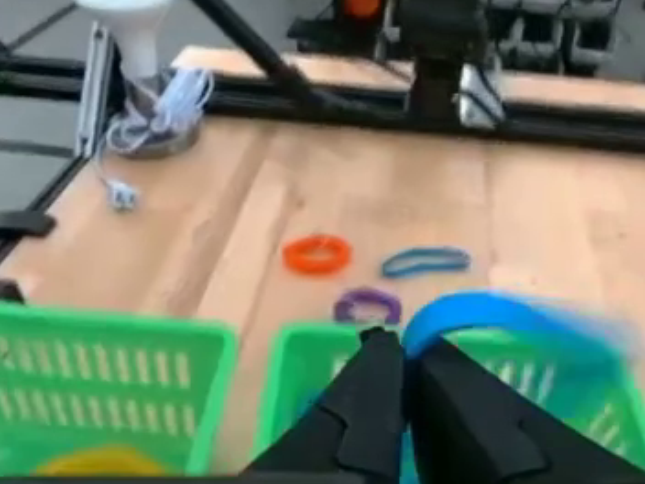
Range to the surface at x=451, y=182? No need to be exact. 24 in.
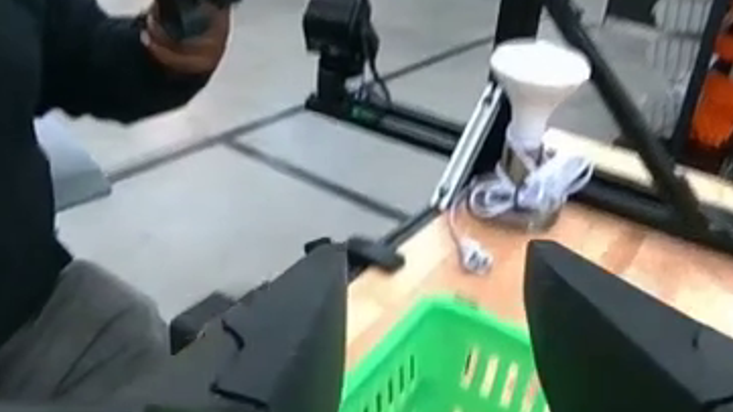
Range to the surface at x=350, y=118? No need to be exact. 34 in.
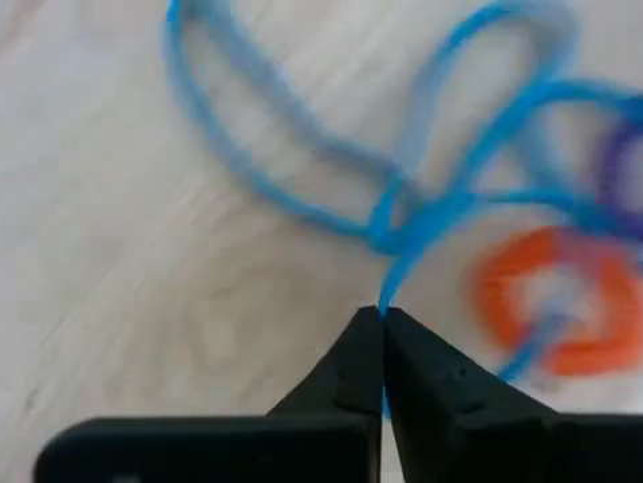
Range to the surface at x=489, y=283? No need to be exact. 5 in.
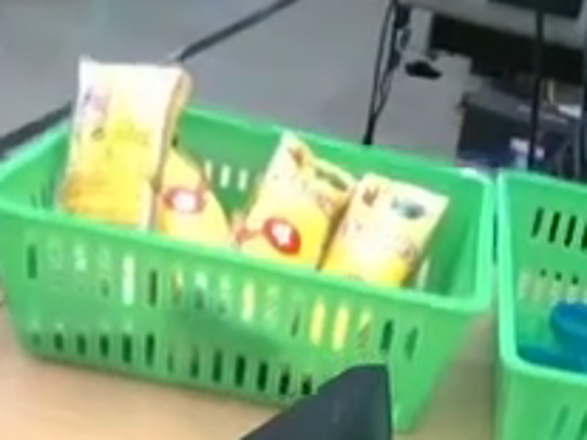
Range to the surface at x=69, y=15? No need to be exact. 161 in.
